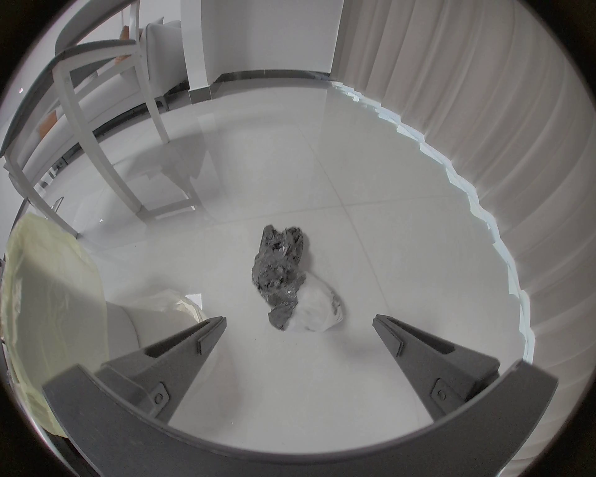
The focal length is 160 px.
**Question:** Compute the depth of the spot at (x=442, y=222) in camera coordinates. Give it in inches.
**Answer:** 15.2in

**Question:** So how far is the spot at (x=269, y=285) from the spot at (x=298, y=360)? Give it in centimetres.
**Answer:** 13.4cm

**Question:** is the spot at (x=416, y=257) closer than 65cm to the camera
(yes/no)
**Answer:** yes

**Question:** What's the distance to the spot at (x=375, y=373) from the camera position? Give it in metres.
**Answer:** 0.201m

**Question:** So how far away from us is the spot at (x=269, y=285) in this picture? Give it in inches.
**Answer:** 7.4in

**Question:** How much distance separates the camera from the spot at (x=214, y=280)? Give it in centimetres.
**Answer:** 25.9cm

